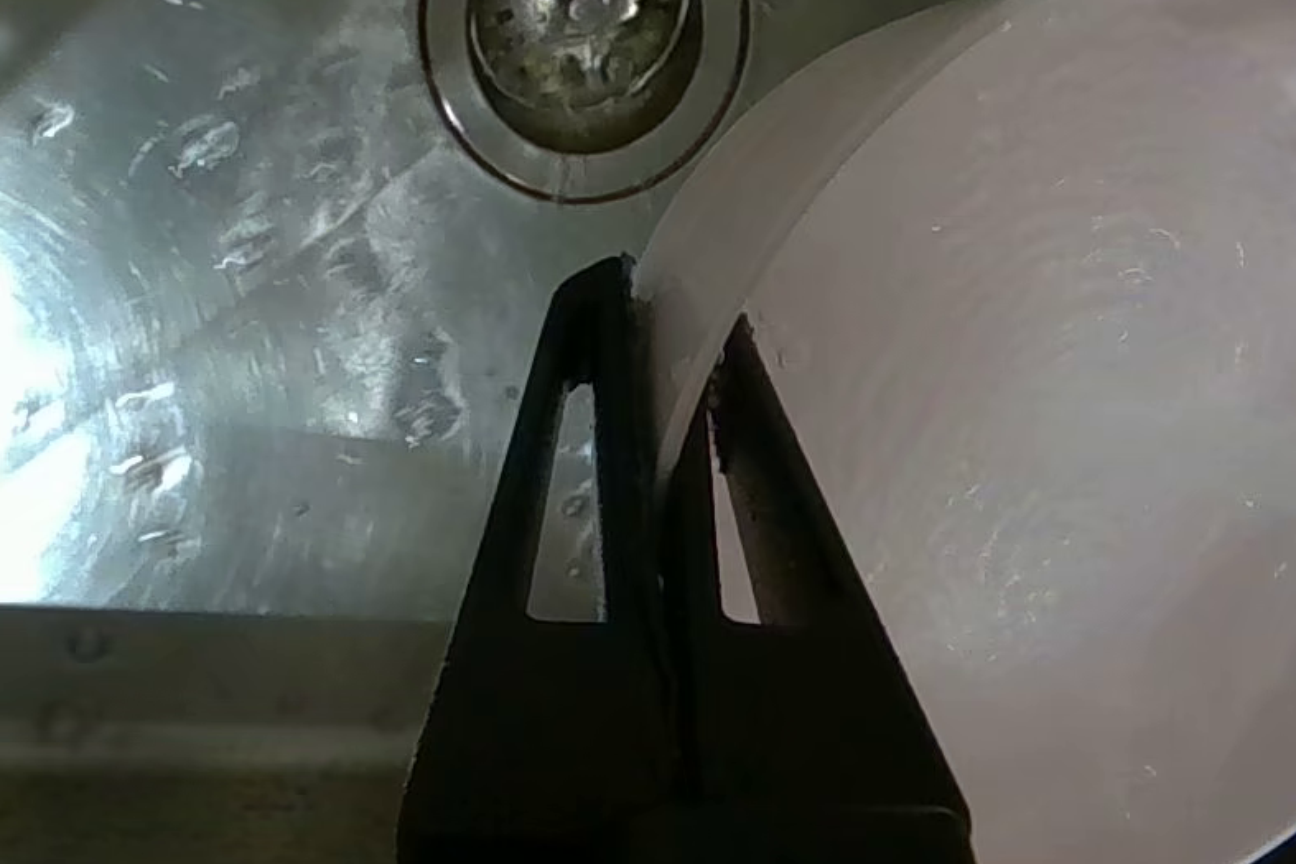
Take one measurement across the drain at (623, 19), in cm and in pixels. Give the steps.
Real span ~ 11.3 cm
Edge pixels: (420, 19), (745, 19)
Span in the image = 745 - 420 = 325 px
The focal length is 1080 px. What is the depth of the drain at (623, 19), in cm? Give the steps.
Distance = focal length * real span / span in the image = 1080 * 11.3 / 325 = 37.6 cm
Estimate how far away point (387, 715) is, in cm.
38.9
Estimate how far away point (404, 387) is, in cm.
37.1
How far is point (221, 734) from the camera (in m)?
0.370
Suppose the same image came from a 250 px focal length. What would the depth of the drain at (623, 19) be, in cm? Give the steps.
Distance = focal length * real span / span in the image = 250 * 11.3 / 325 = 8.7 cm
